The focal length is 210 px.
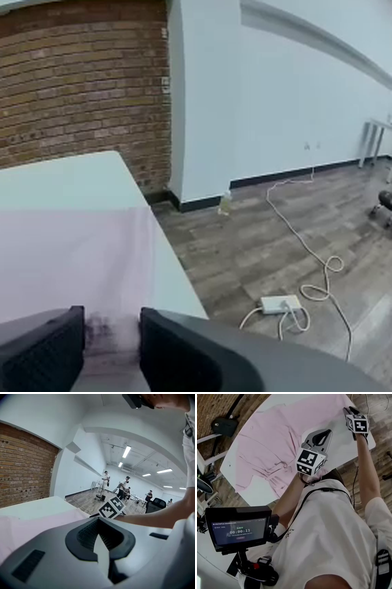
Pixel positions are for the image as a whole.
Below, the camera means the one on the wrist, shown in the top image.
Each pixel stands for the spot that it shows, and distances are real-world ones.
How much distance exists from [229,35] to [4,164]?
162.9 cm

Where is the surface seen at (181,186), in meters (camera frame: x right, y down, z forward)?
(-0.099, -0.064, 1.511)

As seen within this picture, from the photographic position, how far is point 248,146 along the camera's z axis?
1.924 metres

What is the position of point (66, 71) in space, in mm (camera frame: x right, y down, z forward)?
(-675, -748, 935)

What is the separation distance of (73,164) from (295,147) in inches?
93.91

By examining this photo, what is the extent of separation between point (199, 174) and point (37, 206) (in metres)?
1.361

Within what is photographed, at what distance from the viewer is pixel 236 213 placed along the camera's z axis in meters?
1.699

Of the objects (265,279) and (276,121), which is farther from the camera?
(276,121)

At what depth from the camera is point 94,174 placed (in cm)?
27.1

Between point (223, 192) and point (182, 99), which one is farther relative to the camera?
point (223, 192)

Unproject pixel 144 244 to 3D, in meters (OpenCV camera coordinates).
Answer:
(-0.036, 0.036, 0.146)

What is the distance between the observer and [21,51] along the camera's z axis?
73.7cm

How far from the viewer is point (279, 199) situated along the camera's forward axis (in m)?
1.982

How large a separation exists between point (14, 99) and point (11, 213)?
3.961ft

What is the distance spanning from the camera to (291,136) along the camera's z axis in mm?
2164

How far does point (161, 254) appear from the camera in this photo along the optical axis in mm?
155

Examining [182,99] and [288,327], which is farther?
[182,99]

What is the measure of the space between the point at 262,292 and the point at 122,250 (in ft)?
3.773

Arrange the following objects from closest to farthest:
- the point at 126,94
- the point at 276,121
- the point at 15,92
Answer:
the point at 15,92 → the point at 126,94 → the point at 276,121

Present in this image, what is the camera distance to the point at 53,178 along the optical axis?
0.250m

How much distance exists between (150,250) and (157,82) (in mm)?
1372

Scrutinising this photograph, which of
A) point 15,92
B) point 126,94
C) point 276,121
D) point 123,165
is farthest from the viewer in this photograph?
point 276,121

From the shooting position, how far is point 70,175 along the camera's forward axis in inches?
10.33
